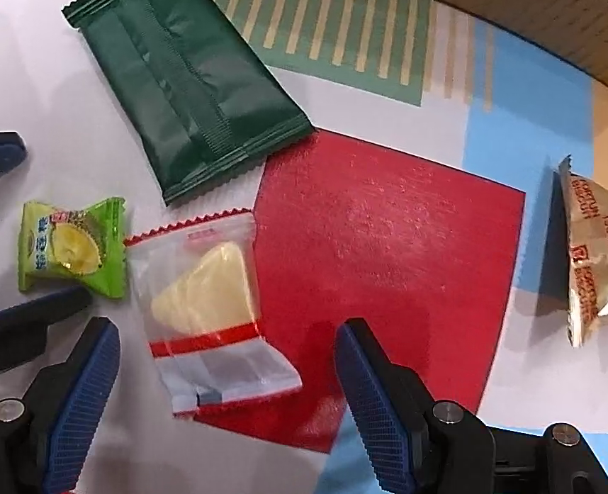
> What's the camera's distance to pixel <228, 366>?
127 millimetres.
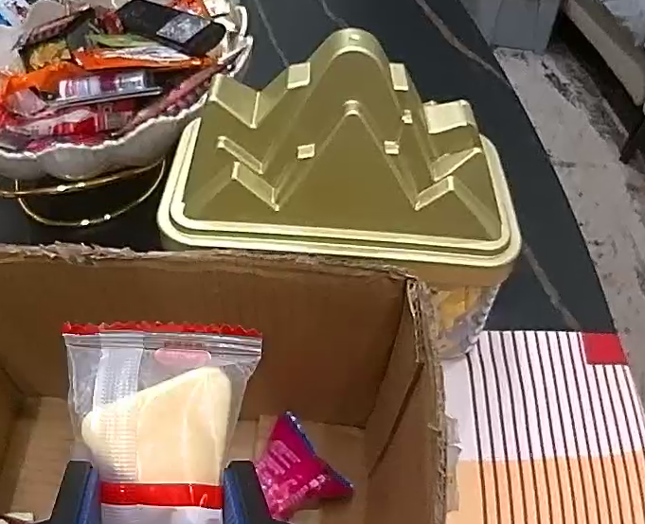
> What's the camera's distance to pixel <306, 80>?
296 millimetres.
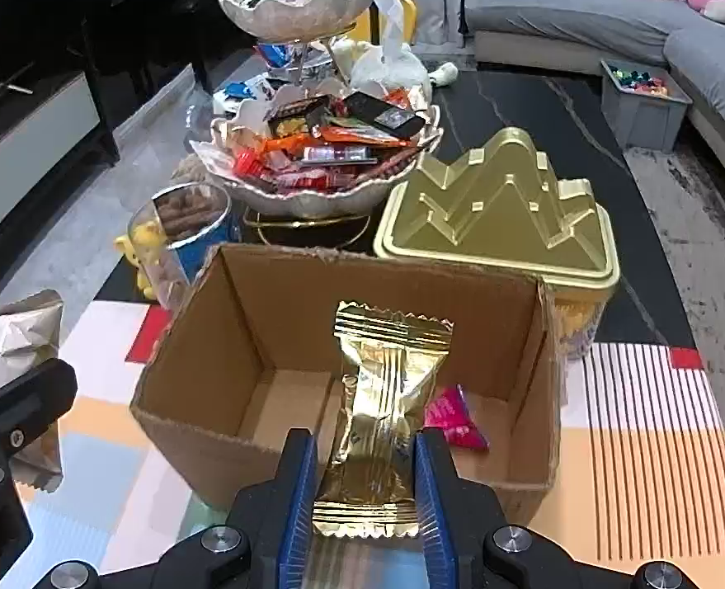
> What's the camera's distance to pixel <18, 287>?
1262 millimetres.
